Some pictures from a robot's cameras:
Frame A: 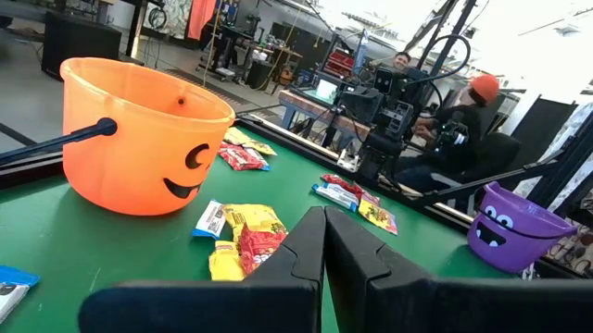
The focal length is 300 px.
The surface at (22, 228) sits 26.5 cm from the camera.
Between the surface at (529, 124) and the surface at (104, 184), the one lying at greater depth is the surface at (529, 124).
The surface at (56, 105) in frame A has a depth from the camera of 248.0 cm.
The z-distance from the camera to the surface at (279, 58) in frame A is 533.4 cm.
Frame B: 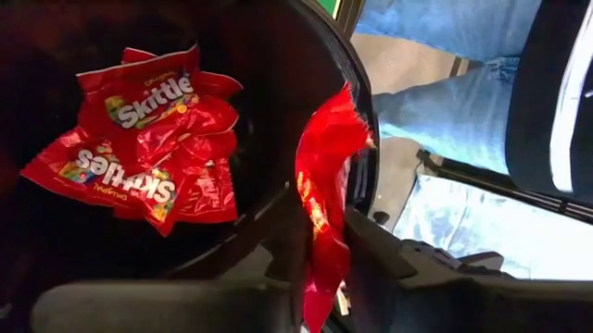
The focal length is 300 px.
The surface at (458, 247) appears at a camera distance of 159.7 cm.
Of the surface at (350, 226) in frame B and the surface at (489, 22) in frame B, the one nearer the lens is the surface at (350, 226) in frame B.
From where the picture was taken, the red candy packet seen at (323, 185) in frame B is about 9.1 cm away.
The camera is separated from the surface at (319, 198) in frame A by 58.2 cm.
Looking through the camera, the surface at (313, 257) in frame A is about 6.7 cm away.
